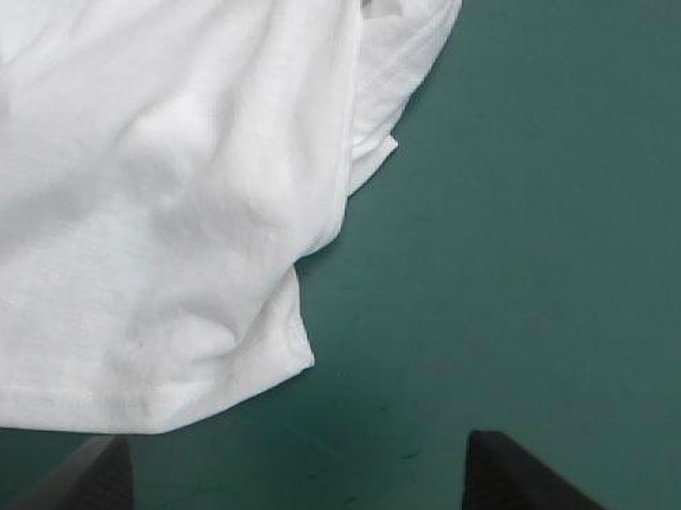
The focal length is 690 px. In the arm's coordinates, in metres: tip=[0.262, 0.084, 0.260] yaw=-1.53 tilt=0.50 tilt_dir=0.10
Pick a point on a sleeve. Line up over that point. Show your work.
Sleeve: pixel (403, 31)
Going straight down, the gripper lands at: (296, 430)
Offset right in the image ≈ 0.044 m
Offset up in the image ≈ 0.176 m
Image right, in the arm's axes = (cos(yaw), sin(yaw)) = (cos(-1.53), sin(-1.53)) = (0.041, -0.999)
Image up, in the arm's axes = (-sin(yaw), cos(yaw)) = (0.999, 0.041)
Move = offset right * image right + offset up * image up = 0.044 * (0.041, -0.999) + 0.176 * (0.999, 0.041) = (0.178, -0.037) m
New position = tip + move = (0.262, 0.084) + (0.178, -0.037) = (0.440, 0.047) m
Length of the move = sqrt(0.178^2 + (-0.037)^2) = 0.182 m
Already lined up (within 0.02 m)? 0.182 >= 0.02, so no
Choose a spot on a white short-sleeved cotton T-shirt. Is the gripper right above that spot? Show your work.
White short-sleeved cotton T-shirt: pixel (87, 187)
Going straight down, the gripper lands at: (296, 430)
Offset right in the image ≈ -0.095 m
Offset up in the image ≈ 0.105 m
Image right, in the arm's axes = (cos(yaw), sin(yaw)) = (cos(-1.53), sin(-1.53)) = (0.041, -0.999)
Image up, in the arm's axes = (-sin(yaw), cos(yaw)) = (0.999, 0.041)
Move = offset right * image right + offset up * image up = -0.095 * (0.041, -0.999) + 0.105 * (0.999, 0.041) = (0.101, 0.099) m
New position = tip + move = (0.262, 0.084) + (0.101, 0.099) = (0.363, 0.183) m
Length of the move = sqrt(0.101^2 + 0.099^2) = 0.141 m
Lined up (within 0.02 m)? 0.141 >= 0.02, so no
